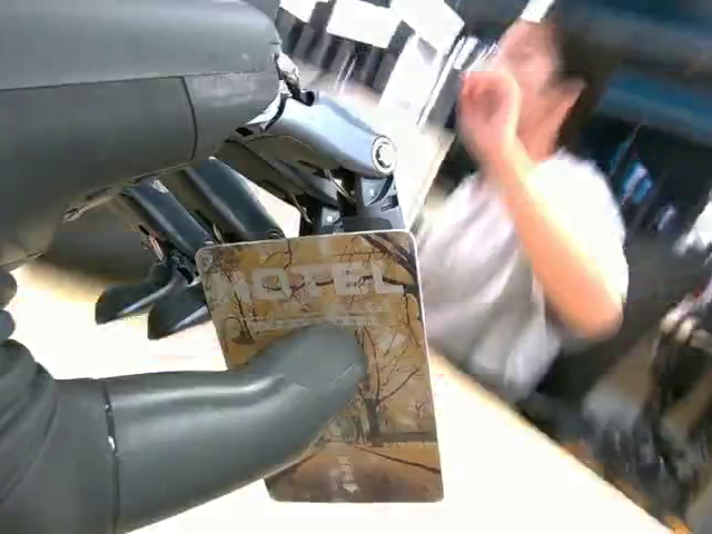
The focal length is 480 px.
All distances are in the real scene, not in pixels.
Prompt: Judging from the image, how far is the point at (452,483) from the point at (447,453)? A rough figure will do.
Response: around 0.04 m

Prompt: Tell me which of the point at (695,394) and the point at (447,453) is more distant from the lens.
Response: the point at (695,394)

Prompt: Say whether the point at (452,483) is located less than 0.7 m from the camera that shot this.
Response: yes

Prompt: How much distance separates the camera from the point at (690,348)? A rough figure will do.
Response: around 1.59 m

